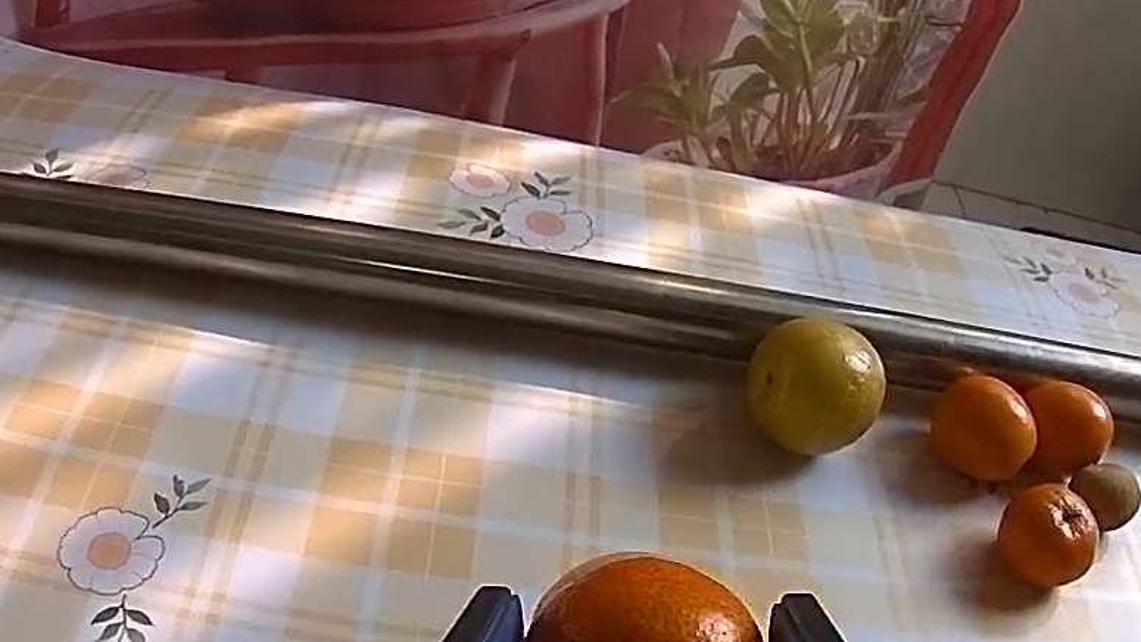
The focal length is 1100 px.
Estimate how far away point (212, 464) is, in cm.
32.1
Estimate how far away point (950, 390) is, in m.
0.392
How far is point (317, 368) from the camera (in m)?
0.365
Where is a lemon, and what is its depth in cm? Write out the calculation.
Position in the image: (819, 385)
Opposite edges: (748, 370), (882, 404)
Apparent size = √((882 - 748)² + (404 - 370)²) = 138 px
Actual size ≈ 4.7 cm
Distance from the camera = focal length · actual size / apparent size = 1100 · 4.7 / 138 = 37.5 cm
